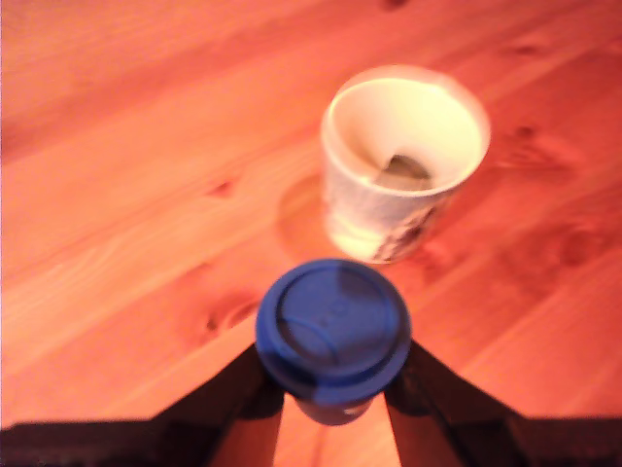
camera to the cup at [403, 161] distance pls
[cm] 28 cm
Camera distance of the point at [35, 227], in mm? 276 mm
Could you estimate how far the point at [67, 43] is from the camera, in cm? 37 cm
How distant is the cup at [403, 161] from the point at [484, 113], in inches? 5 in
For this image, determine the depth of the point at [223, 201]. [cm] 30 cm
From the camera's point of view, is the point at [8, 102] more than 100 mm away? yes
